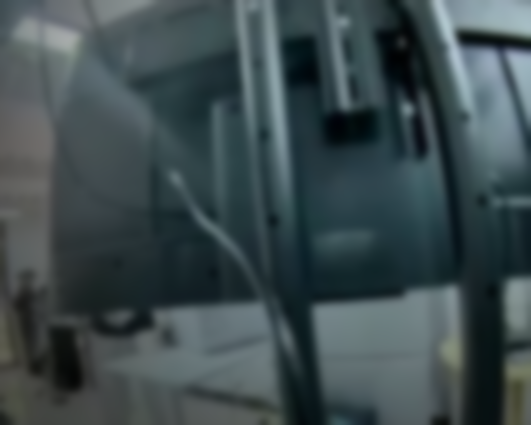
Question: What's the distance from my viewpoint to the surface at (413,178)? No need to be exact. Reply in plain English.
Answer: Looking through the camera, the surface at (413,178) is about 374 mm away.

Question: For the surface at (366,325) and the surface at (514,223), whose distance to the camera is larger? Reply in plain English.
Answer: In this photo, of the surface at (366,325) and the surface at (514,223), the more distant one is the surface at (366,325).

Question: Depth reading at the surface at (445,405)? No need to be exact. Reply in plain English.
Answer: The distance from the camera to the surface at (445,405) is 995 mm.

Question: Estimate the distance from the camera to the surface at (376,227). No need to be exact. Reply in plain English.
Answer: The estimated depth of the surface at (376,227) from the camera is 372 mm.

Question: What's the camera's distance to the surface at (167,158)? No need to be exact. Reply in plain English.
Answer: The depth of the surface at (167,158) is 514 mm.

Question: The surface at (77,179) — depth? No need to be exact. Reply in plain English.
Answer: In this image, the depth of the surface at (77,179) is roughly 575 mm.

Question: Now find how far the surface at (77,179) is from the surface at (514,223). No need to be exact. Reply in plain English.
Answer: The 3D distance between the surface at (514,223) and the surface at (77,179) comes to 770 mm.

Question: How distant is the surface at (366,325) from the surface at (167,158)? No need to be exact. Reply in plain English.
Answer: The real-world distance between the surface at (167,158) and the surface at (366,325) is approximately 945 mm.

